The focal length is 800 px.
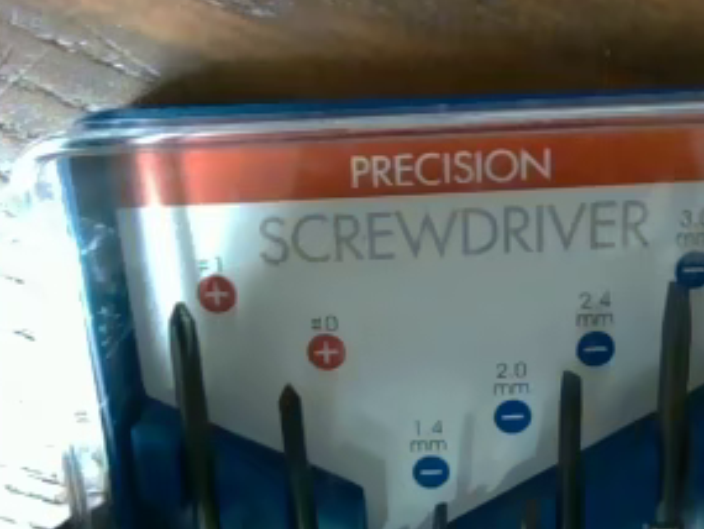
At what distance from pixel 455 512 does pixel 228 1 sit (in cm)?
5.6

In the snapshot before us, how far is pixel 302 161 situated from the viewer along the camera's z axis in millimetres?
74

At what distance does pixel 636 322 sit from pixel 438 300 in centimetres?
1.9

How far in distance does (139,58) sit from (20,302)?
1.23 inches

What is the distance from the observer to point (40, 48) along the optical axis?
8.6 centimetres

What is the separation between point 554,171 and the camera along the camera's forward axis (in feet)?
0.24

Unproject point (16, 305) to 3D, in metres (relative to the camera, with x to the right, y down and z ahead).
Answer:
(-0.037, 0.005, 0.094)

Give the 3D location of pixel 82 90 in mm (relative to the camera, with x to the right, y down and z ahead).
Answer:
(-28, -18, 87)

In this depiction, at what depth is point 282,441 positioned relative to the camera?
80 mm

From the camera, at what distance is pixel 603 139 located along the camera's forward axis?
0.07 meters

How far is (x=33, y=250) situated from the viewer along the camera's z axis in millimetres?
92

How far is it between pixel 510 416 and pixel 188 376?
3.1 centimetres

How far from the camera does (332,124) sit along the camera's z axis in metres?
0.07

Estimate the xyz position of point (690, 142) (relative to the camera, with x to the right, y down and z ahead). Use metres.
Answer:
(0.032, -0.011, 0.072)

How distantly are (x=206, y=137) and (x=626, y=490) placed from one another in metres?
0.05

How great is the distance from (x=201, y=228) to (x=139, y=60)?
2.1cm

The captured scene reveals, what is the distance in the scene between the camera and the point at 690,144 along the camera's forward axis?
0.236 feet

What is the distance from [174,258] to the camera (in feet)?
0.25
